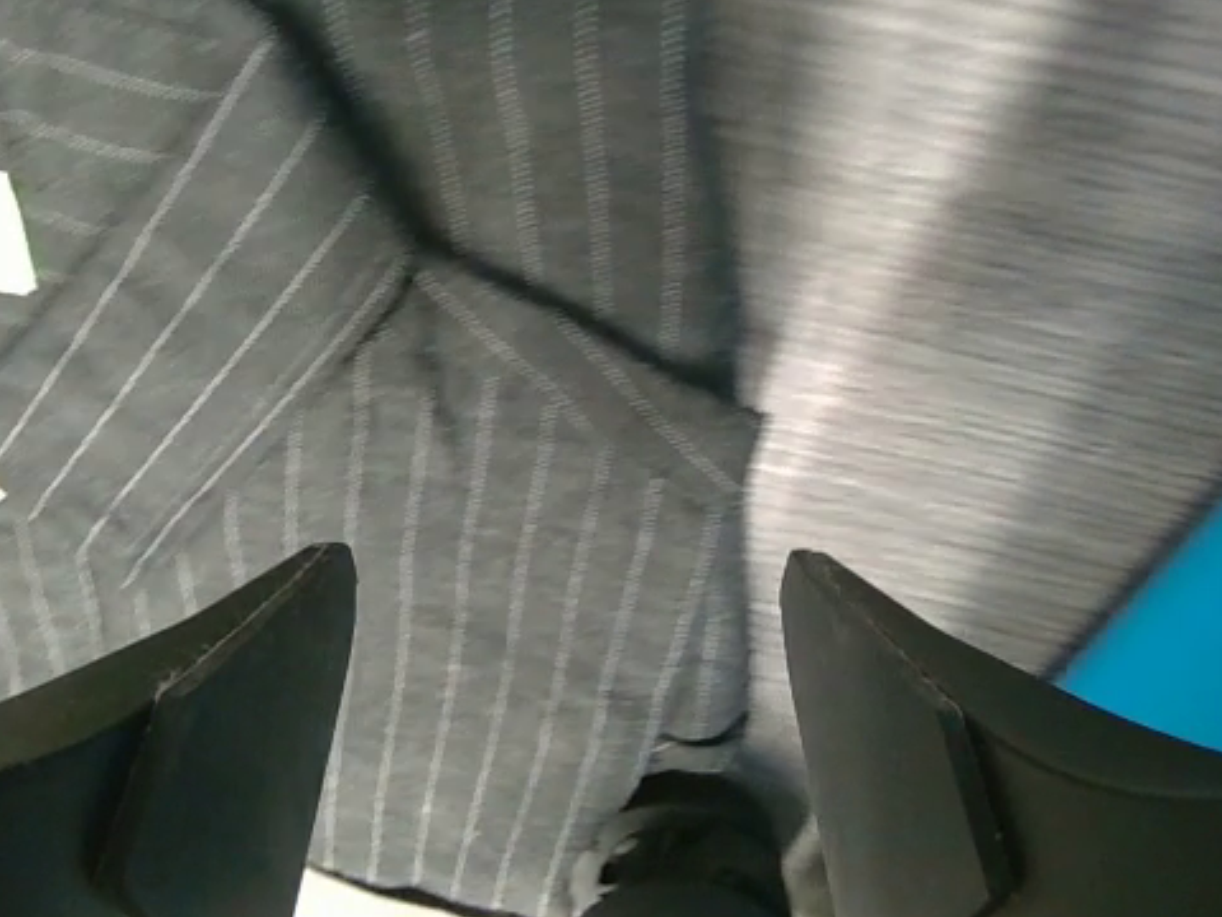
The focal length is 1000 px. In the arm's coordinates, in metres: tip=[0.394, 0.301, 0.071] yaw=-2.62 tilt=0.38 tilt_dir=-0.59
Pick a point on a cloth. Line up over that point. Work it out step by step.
Cloth: pixel (360, 177)
Going straight down, the gripper lands at: (603, 439)
Error right in the picture ≈ -0.036 m
Error up in the picture ≈ 0.050 m
Picture right, in the arm's axes = (cos(yaw), sin(yaw)) = (cos(-2.62), sin(-2.62)) = (-0.867, -0.498)
Picture up, in the arm's axes = (-sin(yaw), cos(yaw)) = (0.498, -0.867)
Move = error right × picture right + error up × picture up = -0.036 × (-0.867, -0.498) + 0.050 × (0.498, -0.867) = (0.056, -0.025) m
Goal = tip + move = (0.394, 0.301) + (0.056, -0.025) = (0.450, 0.276) m
Length of the move = √(0.056² + (-0.025)²) = 0.061 m
Lined up already (within 0.02 m)? 0.061 ≥ 0.02, so no
